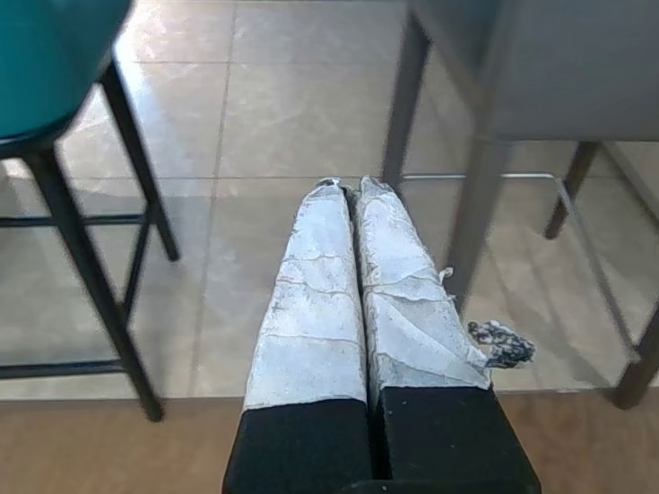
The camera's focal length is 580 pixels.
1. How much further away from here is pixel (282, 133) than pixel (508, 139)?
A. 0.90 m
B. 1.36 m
A
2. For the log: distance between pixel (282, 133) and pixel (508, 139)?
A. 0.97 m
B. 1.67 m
A
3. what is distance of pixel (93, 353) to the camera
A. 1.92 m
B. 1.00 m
B
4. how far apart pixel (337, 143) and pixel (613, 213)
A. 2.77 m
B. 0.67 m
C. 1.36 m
B
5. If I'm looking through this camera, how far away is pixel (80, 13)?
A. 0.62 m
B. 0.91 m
A
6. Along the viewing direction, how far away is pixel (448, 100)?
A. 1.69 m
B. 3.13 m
A
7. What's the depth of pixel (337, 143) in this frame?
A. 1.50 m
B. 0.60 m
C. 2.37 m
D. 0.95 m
A
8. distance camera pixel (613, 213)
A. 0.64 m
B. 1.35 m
B
